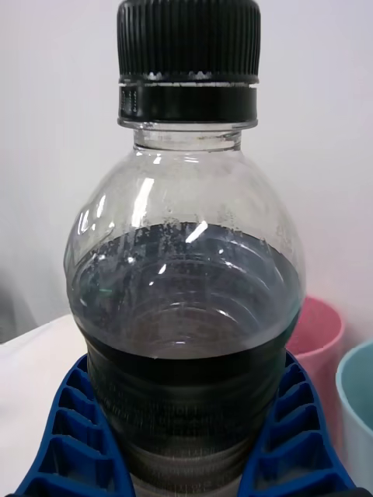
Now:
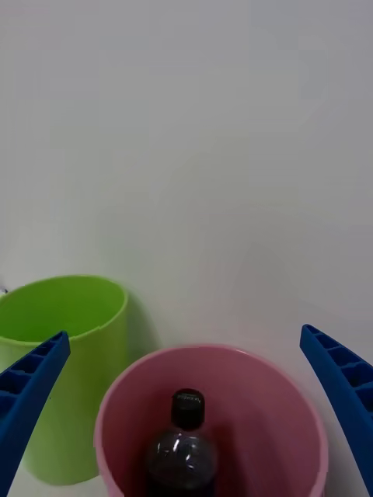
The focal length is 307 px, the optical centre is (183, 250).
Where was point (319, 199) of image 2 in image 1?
[314, 184]
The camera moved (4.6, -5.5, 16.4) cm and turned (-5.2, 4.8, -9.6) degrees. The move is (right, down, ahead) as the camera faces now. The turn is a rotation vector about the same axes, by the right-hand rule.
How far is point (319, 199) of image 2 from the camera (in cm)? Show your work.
In image 1: (314, 184)
Lens distortion: small
Without the rotation = (314, 184) rotated by (5.2, -4.8, 9.6) degrees = (298, 178)
Parallax in x = 298 − 319 = -21 px
Pixels from centre = 298 − 183 = 115 px
Depth = (focal length × move right − pixels from centre × move ahead) / parallax = (307 × 4.6 − 115 × 16.4) / (-21) = (1412.2 − 1886) / (-21) = -473.8 / (-21) = 22.6 cm
